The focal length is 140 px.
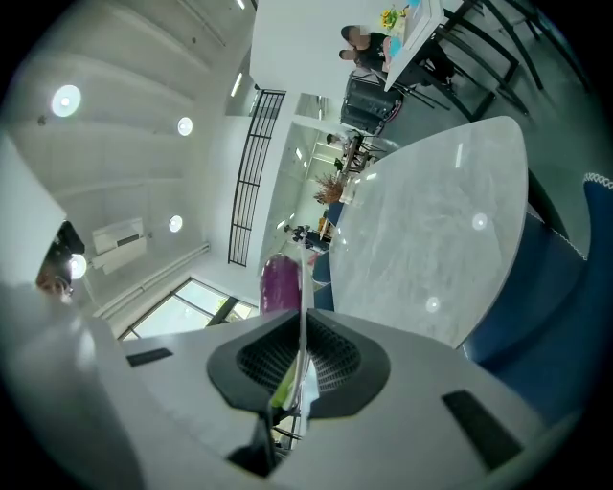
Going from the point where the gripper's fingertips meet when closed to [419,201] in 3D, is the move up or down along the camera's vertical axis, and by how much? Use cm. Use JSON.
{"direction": "up", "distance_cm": 14.2}

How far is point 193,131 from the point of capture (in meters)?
3.57

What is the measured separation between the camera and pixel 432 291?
0.583 feet

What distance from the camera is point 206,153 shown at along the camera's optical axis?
3998mm

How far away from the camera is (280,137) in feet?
12.36

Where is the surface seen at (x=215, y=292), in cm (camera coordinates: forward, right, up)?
(440.6, -306.8, -178.2)

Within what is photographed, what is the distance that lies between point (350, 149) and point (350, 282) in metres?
2.86

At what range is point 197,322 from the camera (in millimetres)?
3205

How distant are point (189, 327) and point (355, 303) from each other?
469.5 centimetres

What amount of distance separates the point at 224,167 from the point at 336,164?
5309 millimetres

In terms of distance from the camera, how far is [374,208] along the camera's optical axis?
0.53m

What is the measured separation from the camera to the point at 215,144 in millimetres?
3977

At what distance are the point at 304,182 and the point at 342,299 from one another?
6.94 metres

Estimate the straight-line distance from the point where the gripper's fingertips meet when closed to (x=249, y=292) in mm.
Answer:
5161

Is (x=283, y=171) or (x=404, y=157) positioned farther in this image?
(x=283, y=171)

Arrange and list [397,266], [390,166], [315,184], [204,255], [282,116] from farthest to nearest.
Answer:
1. [315,184]
2. [204,255]
3. [282,116]
4. [390,166]
5. [397,266]

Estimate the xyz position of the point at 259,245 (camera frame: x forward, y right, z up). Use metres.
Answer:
(5.083, -1.642, -0.160)

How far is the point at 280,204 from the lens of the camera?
5.38m

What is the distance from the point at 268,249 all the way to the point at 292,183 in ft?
9.64

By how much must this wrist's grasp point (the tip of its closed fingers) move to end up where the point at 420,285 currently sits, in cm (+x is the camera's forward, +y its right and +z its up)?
(10.2, 21.0, -2.6)

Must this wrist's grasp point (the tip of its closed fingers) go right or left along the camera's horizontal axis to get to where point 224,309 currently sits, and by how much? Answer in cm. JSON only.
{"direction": "left", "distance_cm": 244.5}

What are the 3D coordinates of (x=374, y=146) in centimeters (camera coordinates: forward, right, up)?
(276.5, 157.9, 214.5)

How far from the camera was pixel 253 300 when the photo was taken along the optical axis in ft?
14.54

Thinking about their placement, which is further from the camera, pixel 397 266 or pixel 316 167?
pixel 316 167

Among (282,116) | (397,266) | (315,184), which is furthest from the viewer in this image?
(315,184)

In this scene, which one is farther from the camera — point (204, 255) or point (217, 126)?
point (204, 255)

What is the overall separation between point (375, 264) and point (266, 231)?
16.150 ft
